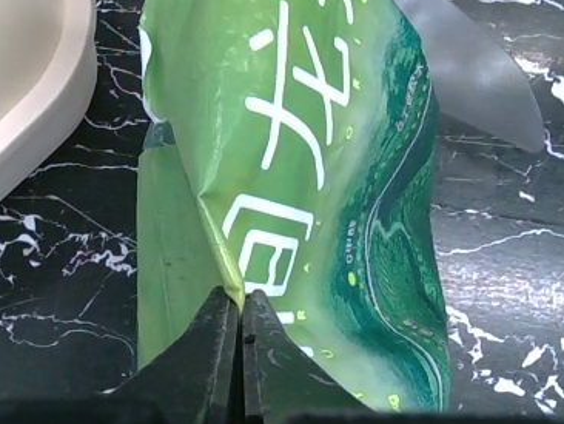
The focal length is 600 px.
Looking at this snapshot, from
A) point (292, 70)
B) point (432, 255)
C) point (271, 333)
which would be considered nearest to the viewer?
point (271, 333)

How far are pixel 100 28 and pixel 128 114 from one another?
0.06 m

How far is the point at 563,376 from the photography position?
1.005ft

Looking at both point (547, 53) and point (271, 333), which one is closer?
point (271, 333)

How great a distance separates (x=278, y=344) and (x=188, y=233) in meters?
0.06

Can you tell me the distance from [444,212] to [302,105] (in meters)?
0.19

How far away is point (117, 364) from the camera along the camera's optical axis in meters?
0.32

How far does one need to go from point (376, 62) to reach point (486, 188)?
166mm

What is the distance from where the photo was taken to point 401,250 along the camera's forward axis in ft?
0.77

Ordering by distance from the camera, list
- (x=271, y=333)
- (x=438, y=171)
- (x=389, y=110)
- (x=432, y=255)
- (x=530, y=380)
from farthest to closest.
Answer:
(x=438, y=171) → (x=530, y=380) → (x=432, y=255) → (x=389, y=110) → (x=271, y=333)

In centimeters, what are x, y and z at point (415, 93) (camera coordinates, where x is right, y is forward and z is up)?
(4.6, 21.4, 4.1)

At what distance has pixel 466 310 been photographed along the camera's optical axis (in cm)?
31.6

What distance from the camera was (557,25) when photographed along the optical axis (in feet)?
1.13

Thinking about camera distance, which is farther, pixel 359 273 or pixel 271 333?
pixel 359 273

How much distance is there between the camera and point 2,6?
244 mm

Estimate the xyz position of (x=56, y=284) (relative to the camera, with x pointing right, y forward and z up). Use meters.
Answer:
(-0.128, 0.332, -0.041)

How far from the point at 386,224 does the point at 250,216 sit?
0.10 meters

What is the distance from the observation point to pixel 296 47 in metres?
0.15

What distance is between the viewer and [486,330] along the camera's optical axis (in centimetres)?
31.3

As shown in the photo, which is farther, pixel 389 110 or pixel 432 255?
pixel 432 255

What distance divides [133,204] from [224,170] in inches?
8.50

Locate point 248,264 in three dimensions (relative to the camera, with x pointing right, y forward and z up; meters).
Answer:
(-0.008, 0.141, -0.012)

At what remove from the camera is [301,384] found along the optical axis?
9.0 centimetres
